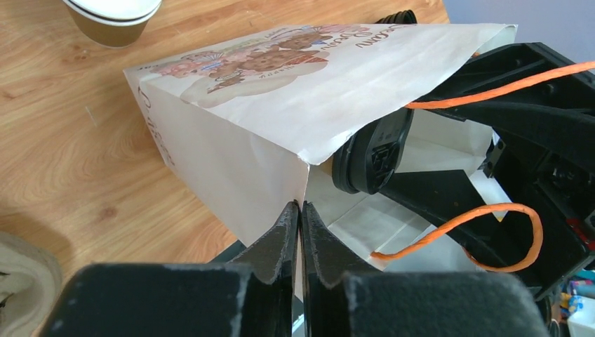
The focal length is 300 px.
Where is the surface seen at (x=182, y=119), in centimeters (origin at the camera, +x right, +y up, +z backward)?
(-8.5, 3.7, -21.4)

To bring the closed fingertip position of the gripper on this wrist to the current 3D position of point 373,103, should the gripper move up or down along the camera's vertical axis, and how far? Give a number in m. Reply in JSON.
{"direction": "up", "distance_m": 0.050}

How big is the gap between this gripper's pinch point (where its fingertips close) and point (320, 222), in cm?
3.8

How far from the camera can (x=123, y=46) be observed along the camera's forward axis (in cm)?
33.5

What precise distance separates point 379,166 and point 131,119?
11.15 inches

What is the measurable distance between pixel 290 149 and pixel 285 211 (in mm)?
25

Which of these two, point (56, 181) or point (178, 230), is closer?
point (56, 181)

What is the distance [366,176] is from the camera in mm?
205

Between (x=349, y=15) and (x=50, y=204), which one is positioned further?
(x=349, y=15)

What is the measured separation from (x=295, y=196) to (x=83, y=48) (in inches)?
12.81

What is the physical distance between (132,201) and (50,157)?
3.43 inches

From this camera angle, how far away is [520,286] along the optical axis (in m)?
0.033

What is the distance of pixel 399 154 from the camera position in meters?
0.231

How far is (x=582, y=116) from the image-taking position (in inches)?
5.01

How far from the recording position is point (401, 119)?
212 millimetres

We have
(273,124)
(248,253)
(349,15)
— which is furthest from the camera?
(349,15)

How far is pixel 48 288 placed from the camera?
23.8cm

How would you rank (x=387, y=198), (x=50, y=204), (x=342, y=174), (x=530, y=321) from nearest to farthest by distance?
1. (x=530, y=321)
2. (x=342, y=174)
3. (x=387, y=198)
4. (x=50, y=204)

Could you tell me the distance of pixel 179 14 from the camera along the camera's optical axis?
37.2 cm

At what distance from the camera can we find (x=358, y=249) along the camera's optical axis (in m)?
0.221

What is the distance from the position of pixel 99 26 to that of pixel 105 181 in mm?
155

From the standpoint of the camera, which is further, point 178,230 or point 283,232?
point 178,230

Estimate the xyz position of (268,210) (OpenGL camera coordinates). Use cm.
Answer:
(-1.9, -2.1, -16.6)

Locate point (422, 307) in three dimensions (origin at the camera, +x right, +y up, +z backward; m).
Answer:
(0.012, -0.014, -0.031)

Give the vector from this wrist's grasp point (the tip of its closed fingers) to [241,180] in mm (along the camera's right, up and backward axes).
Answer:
(-35, 12, -28)

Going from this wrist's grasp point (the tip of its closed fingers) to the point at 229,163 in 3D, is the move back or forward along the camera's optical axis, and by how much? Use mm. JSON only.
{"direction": "forward", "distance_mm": 32}

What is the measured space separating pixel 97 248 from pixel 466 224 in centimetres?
35.2
